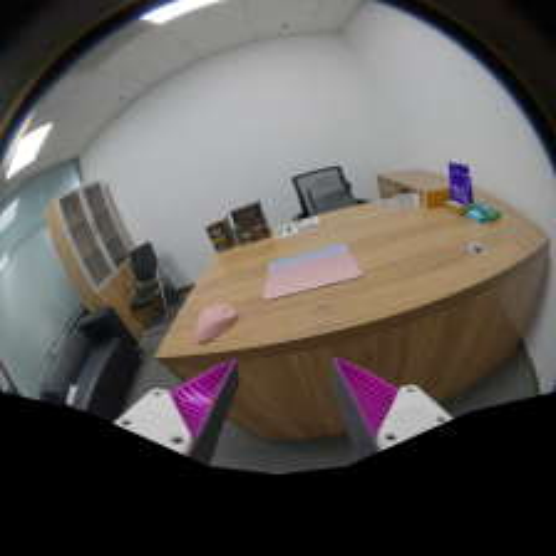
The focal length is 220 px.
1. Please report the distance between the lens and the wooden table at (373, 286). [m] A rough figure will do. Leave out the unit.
0.46
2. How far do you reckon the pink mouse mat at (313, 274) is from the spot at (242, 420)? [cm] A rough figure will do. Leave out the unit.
63
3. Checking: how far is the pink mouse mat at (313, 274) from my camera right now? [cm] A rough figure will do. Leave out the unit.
59
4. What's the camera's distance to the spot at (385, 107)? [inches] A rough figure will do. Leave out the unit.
57
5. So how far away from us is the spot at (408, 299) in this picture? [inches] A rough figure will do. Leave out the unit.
15
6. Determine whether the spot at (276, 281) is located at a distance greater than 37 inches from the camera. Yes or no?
No.
